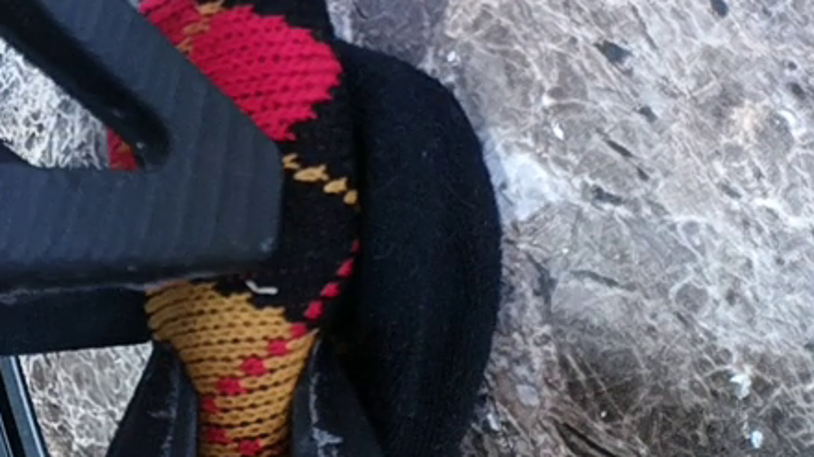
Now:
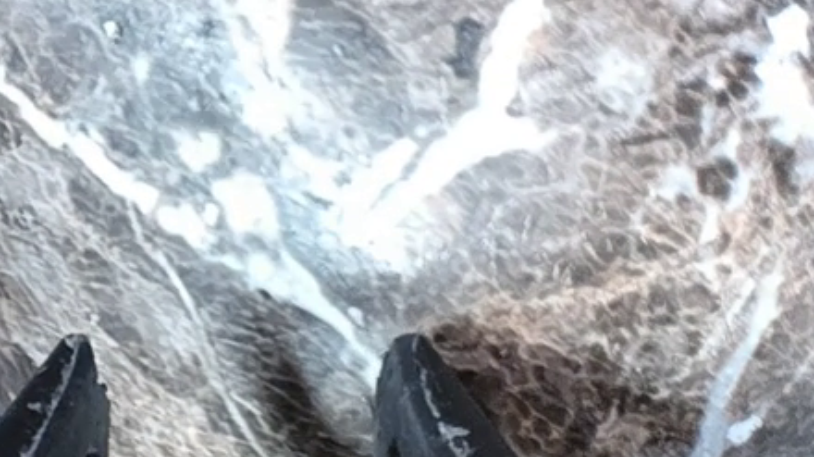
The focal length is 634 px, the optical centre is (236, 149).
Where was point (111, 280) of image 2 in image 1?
out of view
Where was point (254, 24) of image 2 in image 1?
out of view
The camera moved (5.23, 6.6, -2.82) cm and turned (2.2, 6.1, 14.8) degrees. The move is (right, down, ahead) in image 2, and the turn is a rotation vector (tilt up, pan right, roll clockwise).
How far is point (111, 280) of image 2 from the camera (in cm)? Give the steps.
In image 1: out of view, so can't triangulate
Estimated depth ≈ 12.4 cm
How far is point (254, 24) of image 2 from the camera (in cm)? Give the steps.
In image 1: out of view, so can't triangulate
Estimated depth ≈ 10.4 cm
